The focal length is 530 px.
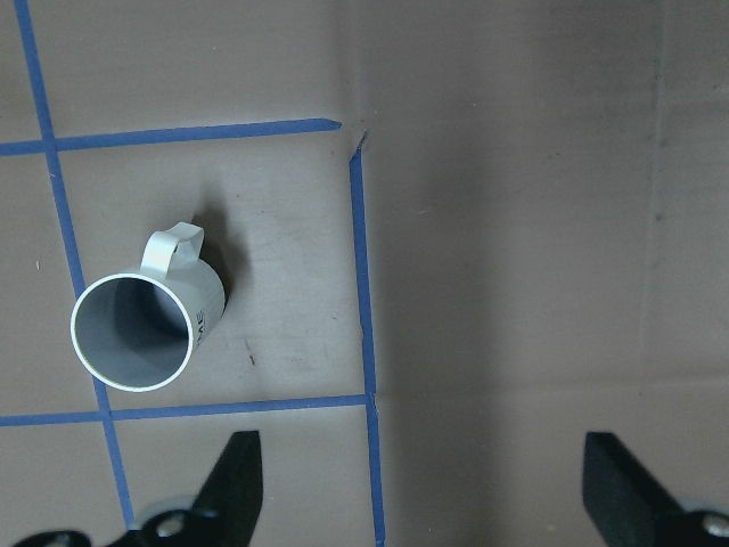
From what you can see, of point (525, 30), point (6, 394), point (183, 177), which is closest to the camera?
point (525, 30)

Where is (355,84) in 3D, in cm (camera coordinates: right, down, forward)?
(-1.4, -14.3, 40.6)

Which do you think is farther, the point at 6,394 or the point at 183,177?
the point at 6,394

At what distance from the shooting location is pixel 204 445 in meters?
0.488

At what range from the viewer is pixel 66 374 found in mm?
471

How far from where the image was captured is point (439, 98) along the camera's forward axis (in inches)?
16.10

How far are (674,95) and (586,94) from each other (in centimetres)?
6.9

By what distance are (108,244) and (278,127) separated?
17.3 cm

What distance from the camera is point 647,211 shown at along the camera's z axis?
432mm

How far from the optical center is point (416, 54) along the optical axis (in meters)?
0.400

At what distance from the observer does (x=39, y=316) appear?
1.498 ft

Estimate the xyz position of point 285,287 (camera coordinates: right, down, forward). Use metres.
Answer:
(-0.075, 0.013, 0.449)

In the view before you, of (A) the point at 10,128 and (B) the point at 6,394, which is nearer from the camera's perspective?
(A) the point at 10,128

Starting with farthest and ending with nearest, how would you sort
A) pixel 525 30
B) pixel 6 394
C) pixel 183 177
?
pixel 6 394 → pixel 183 177 → pixel 525 30

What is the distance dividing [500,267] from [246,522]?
14.13 inches

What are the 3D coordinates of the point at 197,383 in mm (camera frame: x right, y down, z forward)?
(-157, 98, 473)

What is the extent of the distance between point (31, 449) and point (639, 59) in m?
0.617

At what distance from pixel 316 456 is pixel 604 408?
265mm

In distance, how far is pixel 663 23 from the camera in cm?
39.5

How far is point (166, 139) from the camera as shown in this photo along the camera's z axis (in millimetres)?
416

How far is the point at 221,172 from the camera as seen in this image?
1.390 feet

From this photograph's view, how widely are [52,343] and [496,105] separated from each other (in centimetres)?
42.4
